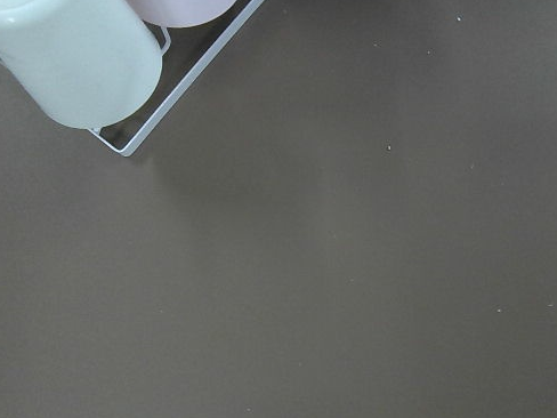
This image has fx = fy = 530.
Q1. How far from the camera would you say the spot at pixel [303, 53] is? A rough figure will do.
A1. ~38 cm

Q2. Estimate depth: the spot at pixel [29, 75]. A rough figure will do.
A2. ~26 cm

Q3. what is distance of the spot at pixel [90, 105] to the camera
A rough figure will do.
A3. ~28 cm

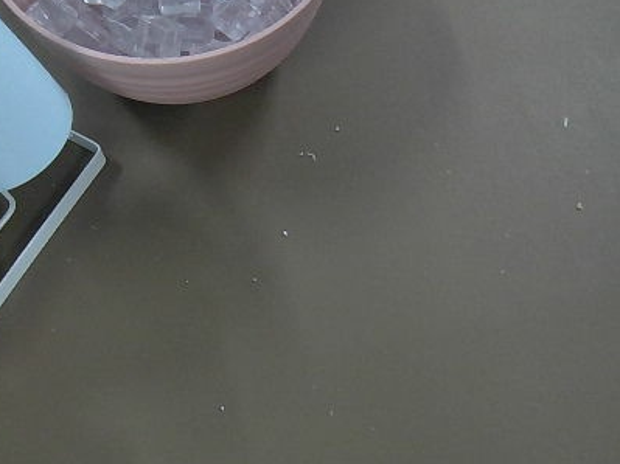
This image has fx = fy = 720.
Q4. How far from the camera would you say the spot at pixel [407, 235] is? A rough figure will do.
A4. ~43 cm

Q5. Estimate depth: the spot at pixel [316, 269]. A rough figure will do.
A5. ~42 cm

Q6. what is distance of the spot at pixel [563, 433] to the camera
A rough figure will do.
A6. ~39 cm

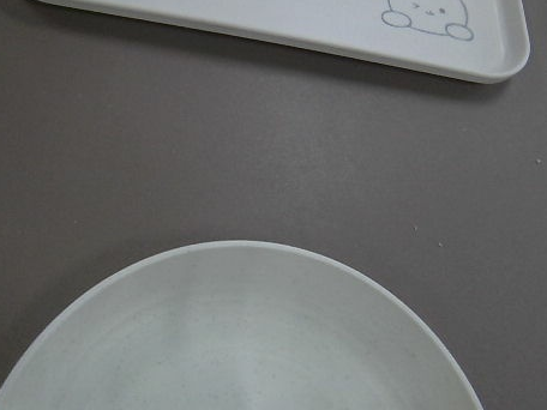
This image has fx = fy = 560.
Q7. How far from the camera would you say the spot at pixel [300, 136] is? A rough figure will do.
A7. ~30 cm

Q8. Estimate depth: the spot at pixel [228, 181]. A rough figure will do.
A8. ~27 cm

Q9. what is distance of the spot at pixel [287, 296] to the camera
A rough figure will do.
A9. ~24 cm

